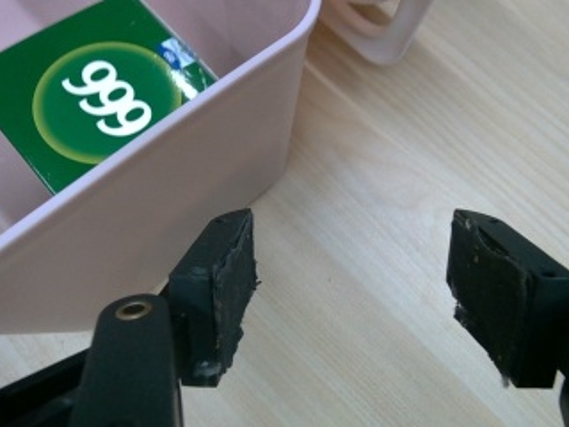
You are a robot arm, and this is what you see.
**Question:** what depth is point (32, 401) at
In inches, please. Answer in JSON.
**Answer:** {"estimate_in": 2.6}

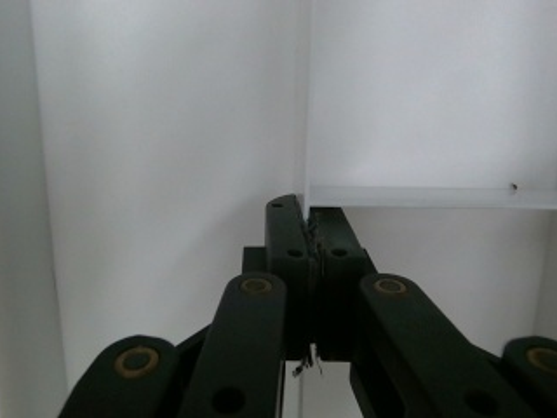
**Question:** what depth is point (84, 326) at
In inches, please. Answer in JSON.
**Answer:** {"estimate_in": 7.0}

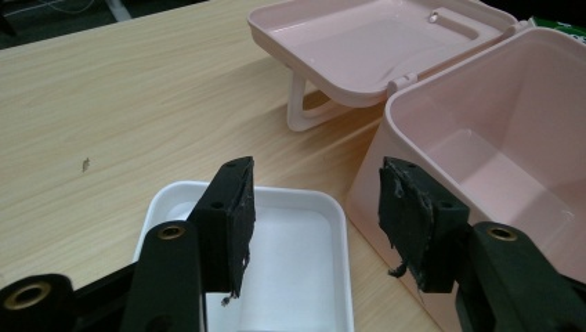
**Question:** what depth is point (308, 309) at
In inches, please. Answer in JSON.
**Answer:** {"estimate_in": 9.1}

